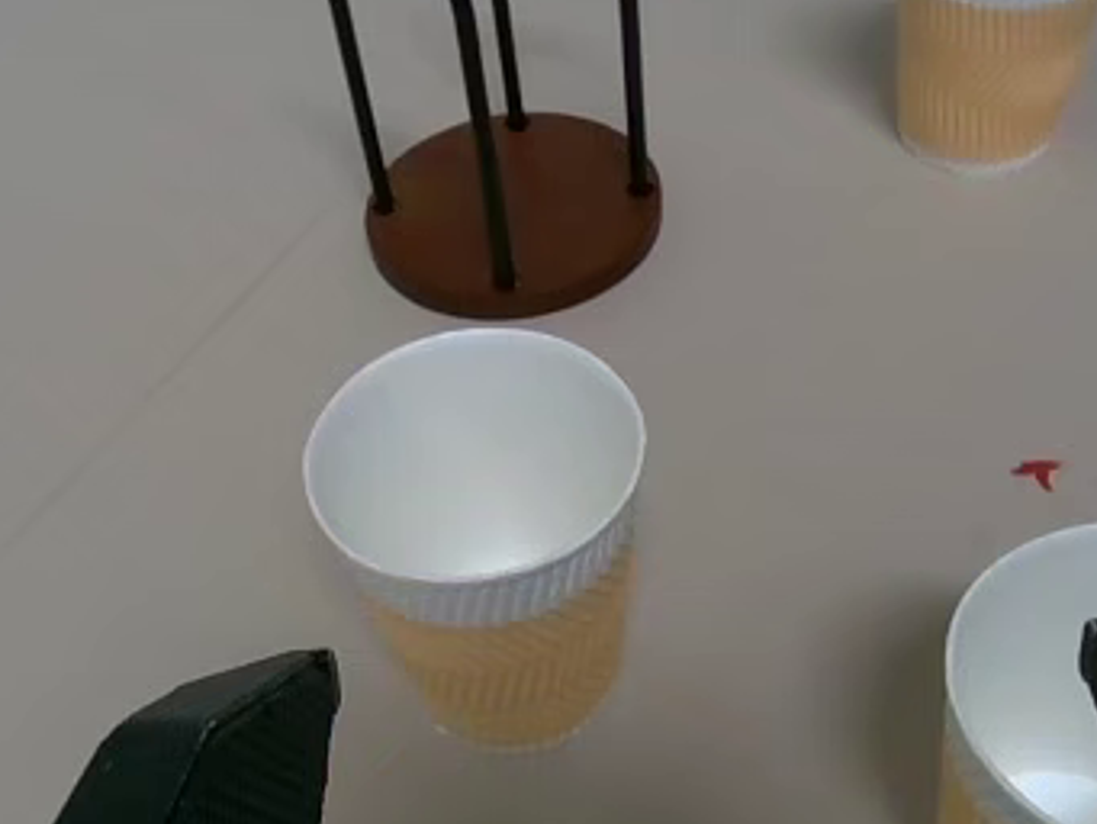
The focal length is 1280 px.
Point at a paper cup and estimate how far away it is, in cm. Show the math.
Position in the image: (471, 468)
Opposite edges: (451, 730), (485, 329)
Size in the image = sqrt((485 - 451)**2 + (730 - 329)**2) = 402 px
Physical size ~ 9.1 cm
Distance from the camera = focal length * physical size / size in the image = 1280 * 9.1 / 402 = 29.0 cm
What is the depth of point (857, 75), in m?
0.451
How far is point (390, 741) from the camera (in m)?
0.310
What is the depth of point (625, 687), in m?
0.314
